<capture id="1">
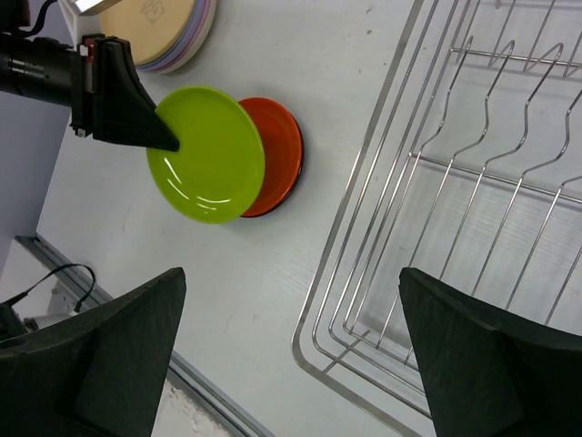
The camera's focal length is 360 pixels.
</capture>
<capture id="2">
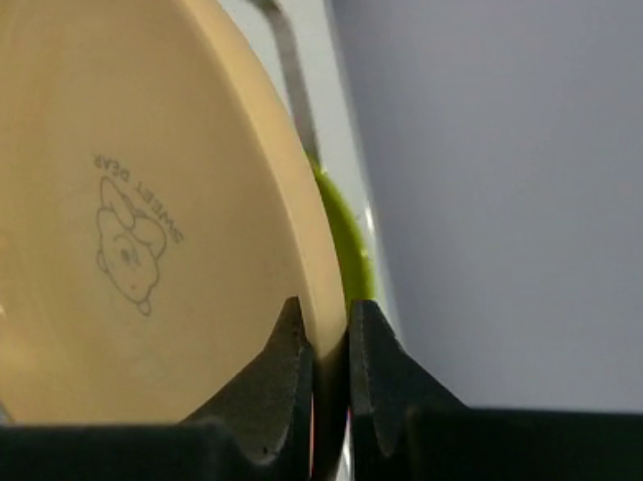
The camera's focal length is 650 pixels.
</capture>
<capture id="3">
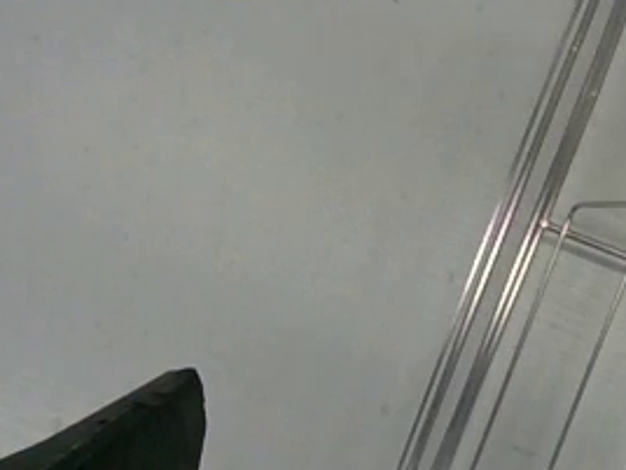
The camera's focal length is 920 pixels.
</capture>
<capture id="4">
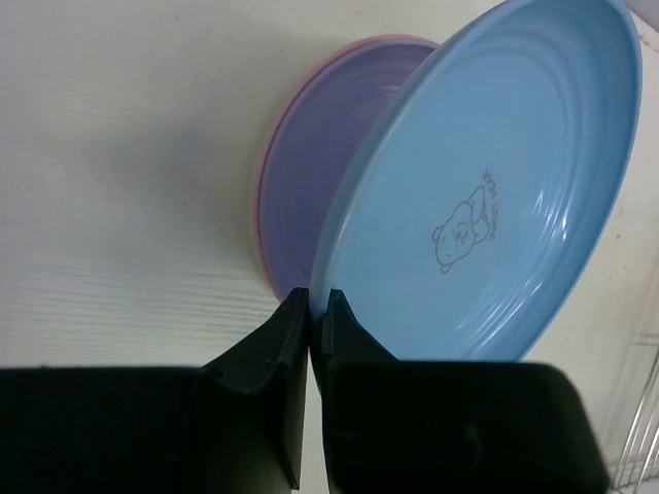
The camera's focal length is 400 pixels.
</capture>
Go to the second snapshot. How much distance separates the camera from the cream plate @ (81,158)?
~198 millimetres
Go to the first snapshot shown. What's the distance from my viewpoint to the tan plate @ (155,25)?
~533 millimetres
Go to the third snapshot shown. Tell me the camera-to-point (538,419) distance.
~385 millimetres
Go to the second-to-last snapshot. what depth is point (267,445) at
~406 millimetres
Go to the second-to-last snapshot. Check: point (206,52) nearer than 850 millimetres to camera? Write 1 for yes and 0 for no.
1
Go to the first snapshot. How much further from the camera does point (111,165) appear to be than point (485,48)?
~274 millimetres
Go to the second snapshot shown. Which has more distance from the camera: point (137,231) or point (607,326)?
point (607,326)
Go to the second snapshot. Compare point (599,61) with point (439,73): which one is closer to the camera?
point (599,61)
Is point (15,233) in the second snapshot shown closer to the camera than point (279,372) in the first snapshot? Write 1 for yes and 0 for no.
1
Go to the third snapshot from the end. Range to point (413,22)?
~480 millimetres
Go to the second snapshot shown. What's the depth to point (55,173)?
~209 millimetres
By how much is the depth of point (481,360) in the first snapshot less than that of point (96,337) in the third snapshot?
340 millimetres
